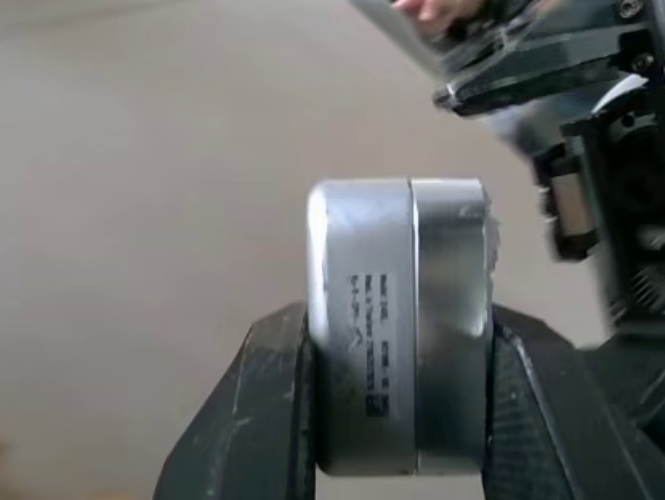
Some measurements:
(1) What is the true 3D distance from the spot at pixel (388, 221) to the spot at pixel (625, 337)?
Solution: My estimate is 120 millimeters.
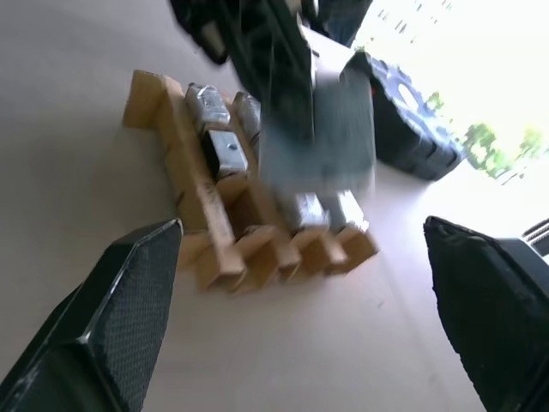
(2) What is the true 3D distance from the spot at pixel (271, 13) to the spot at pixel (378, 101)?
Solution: My estimate is 354 millimeters.
